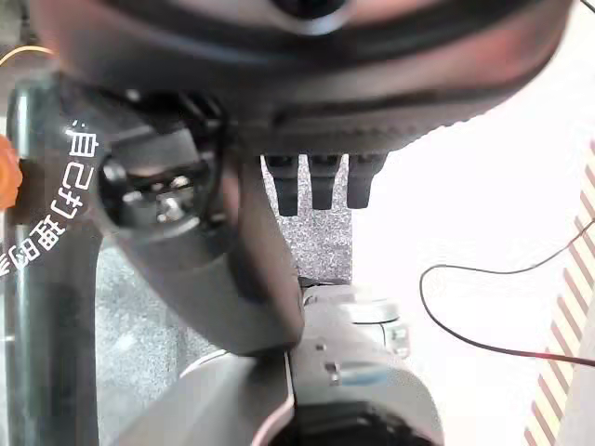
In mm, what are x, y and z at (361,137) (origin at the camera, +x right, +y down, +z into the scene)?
(15, -22, 64)

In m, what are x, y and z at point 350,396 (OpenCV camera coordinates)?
(0.015, 0.047, 0.080)

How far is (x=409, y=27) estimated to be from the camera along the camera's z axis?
4.0 cm

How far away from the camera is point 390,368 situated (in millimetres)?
95

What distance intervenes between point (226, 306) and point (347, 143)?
0.160ft

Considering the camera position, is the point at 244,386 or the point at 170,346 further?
the point at 170,346

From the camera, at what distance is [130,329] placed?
834 mm

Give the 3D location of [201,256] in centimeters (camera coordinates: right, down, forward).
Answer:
(-1.8, 0.5, 5.3)

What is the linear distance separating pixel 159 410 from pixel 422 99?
100 mm

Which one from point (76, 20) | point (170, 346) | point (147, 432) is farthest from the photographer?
point (170, 346)

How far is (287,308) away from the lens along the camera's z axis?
0.278 feet

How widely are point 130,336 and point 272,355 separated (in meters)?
0.92

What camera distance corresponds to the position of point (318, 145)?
67 mm

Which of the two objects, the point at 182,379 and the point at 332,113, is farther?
the point at 182,379

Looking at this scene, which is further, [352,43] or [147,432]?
[147,432]

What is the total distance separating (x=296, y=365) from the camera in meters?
0.09

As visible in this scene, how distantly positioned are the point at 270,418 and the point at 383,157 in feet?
0.33

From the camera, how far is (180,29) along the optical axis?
0.127ft

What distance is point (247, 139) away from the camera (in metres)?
0.06

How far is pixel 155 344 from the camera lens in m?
0.80

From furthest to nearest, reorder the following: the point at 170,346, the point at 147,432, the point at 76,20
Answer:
the point at 170,346 → the point at 147,432 → the point at 76,20

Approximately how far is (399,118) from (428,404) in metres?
0.09
